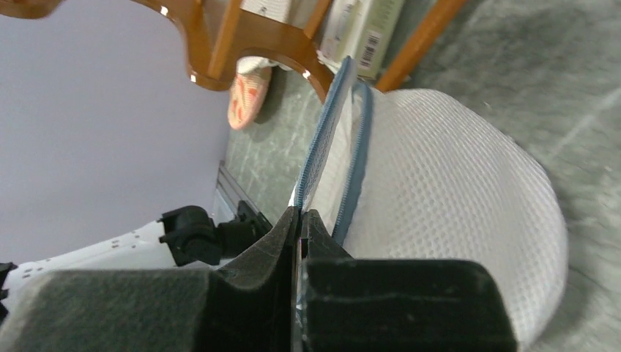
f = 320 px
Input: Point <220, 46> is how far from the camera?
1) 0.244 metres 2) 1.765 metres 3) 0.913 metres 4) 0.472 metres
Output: 1)
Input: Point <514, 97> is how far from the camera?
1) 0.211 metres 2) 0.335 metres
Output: 1)
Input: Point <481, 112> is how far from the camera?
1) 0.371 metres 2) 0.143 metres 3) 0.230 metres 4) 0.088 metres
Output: 3)
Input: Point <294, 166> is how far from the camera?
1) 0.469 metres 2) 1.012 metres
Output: 1)
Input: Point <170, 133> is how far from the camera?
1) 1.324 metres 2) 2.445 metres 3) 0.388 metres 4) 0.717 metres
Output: 4)
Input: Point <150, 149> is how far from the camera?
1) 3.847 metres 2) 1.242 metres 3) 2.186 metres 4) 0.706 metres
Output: 4)
